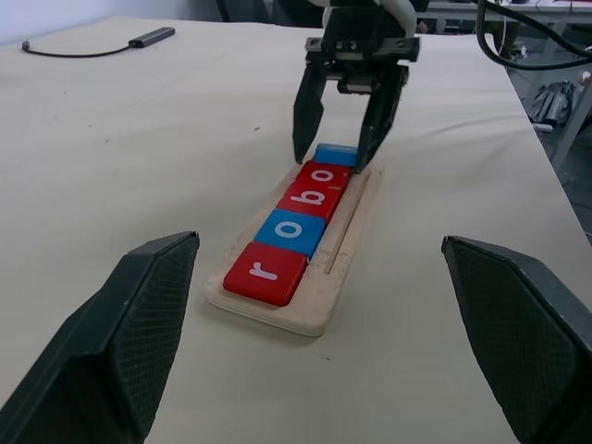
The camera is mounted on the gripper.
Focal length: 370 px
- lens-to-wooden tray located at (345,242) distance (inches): 7.3
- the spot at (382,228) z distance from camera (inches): 8.5
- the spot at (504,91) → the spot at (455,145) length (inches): 6.8
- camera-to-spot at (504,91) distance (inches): 15.9
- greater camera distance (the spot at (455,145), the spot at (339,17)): spot at (455,145)
